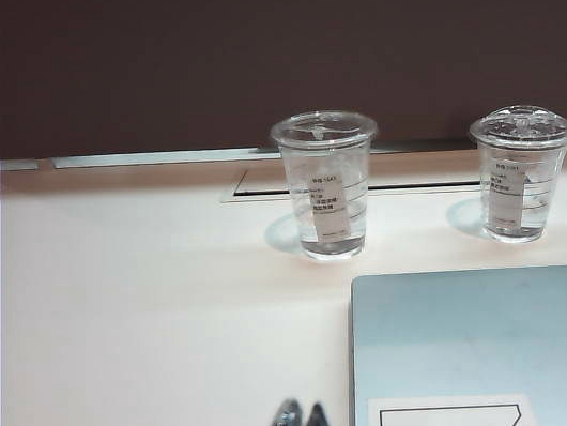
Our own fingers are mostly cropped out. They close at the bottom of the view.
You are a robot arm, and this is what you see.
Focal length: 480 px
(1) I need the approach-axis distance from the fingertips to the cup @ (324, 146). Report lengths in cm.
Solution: 32.2 centimetres
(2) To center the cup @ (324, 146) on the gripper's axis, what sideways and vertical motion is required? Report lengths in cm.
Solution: left: 1.6 centimetres / down: 5.7 centimetres
